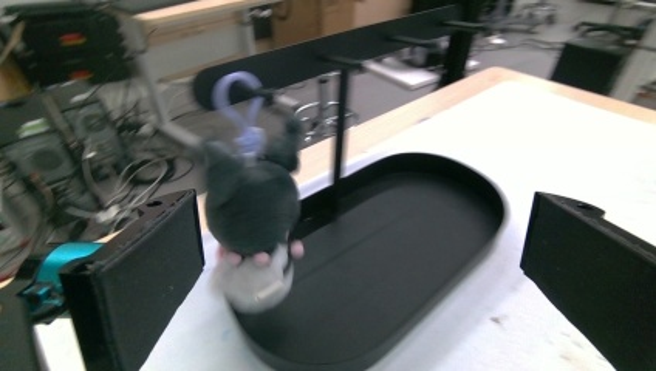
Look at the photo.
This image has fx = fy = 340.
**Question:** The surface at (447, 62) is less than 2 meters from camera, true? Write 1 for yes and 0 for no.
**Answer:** 1

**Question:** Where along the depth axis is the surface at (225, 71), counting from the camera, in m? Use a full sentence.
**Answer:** The camera sees the surface at (225, 71) at a depth of 0.189 meters.

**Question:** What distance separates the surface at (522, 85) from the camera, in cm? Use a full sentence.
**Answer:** The estimated depth of the surface at (522, 85) from the camera is 64.0 centimeters.

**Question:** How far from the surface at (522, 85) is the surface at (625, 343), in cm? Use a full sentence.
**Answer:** The segment joining the surface at (625, 343) and the surface at (522, 85) has a length of 69.1 centimeters.

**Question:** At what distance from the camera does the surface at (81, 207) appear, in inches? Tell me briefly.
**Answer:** The depth of the surface at (81, 207) is 47.9 inches.

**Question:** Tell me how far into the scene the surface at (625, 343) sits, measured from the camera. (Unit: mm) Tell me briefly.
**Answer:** The surface at (625, 343) sits 66 millimeters from the camera.

